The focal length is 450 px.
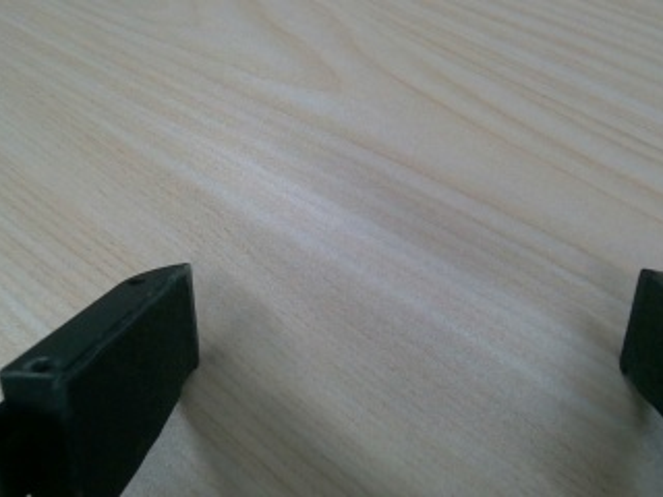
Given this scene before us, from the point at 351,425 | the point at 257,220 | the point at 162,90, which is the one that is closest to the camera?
the point at 351,425

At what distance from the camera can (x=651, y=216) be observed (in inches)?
4.27

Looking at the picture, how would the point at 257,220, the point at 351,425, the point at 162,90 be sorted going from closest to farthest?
the point at 351,425 < the point at 257,220 < the point at 162,90

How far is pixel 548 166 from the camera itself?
0.12 metres

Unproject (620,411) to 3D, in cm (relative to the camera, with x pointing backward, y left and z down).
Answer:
(-8.8, -6.0, 3.4)

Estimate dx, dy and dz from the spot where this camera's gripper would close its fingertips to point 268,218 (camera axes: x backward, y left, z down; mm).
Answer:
(-4, 33, -14)

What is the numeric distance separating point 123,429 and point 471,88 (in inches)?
4.83

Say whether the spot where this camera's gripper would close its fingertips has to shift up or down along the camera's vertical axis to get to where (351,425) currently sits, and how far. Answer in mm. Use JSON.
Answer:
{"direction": "down", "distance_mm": 30}

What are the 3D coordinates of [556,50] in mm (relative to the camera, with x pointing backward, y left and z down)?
(-138, -72, -63)

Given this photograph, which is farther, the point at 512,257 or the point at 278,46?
the point at 278,46

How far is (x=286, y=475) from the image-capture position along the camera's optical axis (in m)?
0.09

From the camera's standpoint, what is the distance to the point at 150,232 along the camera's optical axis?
11.6 cm

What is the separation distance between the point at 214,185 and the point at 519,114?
88mm

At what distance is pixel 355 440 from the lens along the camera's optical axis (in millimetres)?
90

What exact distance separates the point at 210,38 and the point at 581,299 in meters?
0.14

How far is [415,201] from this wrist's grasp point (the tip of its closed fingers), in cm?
1.9

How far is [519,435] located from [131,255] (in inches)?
3.82

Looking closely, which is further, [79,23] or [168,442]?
[79,23]

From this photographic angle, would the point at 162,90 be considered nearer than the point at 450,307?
No

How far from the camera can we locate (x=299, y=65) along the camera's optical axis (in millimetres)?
141

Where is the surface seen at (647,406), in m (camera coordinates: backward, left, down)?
(-0.089, -0.066, 0.033)

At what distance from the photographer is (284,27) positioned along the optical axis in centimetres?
15.0

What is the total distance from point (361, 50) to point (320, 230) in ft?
0.22

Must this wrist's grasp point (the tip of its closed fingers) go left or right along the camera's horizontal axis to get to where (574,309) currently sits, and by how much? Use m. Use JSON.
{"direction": "right", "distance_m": 0.039}

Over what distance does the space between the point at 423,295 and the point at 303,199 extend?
3.9cm

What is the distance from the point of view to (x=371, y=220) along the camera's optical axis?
4.46 inches

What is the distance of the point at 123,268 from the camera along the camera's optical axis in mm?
112
